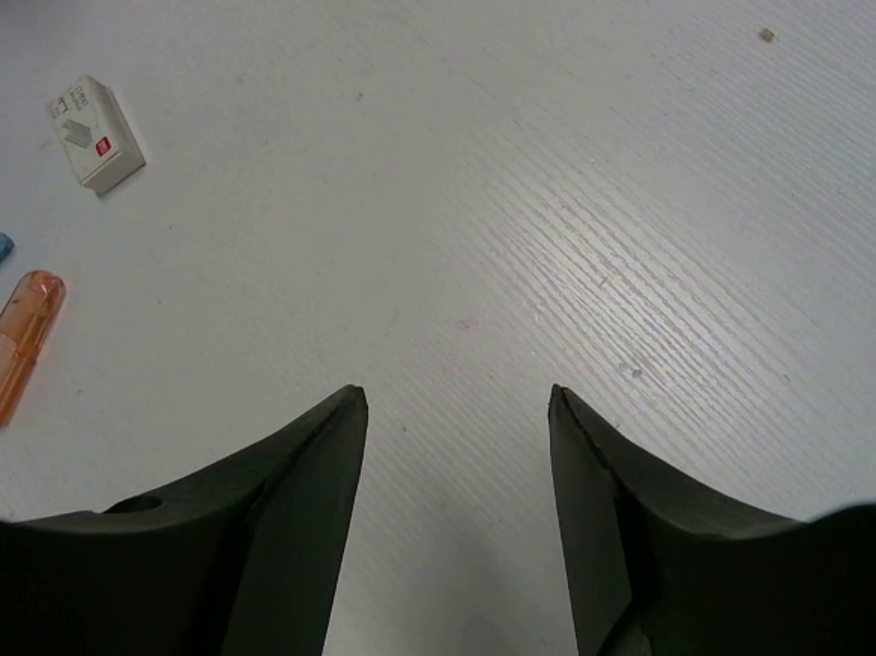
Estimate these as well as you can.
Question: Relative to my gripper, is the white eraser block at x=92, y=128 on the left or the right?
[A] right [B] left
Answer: [B]

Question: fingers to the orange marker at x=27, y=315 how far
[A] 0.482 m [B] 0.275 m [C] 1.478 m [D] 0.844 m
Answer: [B]

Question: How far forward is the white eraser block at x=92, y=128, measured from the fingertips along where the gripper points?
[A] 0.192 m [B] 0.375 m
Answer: [A]

